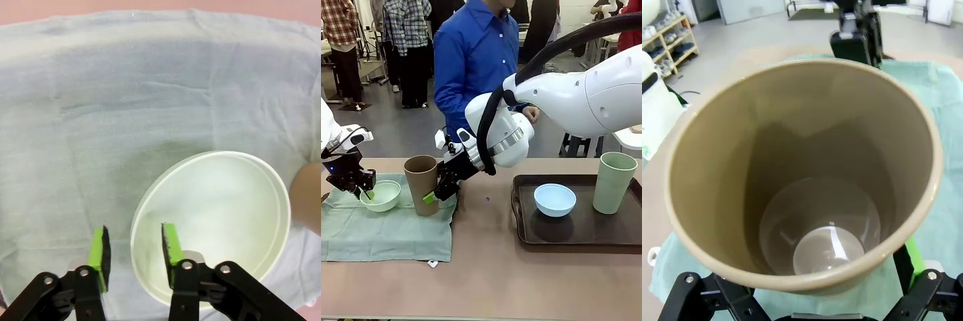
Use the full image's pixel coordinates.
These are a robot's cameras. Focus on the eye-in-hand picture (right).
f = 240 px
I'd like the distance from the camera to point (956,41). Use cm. I'd say 219.3 cm.
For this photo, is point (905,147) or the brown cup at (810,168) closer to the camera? Point (905,147) is closer.
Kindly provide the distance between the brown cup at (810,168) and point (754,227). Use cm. It comes to 5.0 cm.
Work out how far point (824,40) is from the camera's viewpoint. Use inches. The camera is 95.2 in from point (824,40).
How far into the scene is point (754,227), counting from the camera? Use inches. Its depth is about 5.4 in.
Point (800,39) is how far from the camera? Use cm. 250.3 cm from the camera.
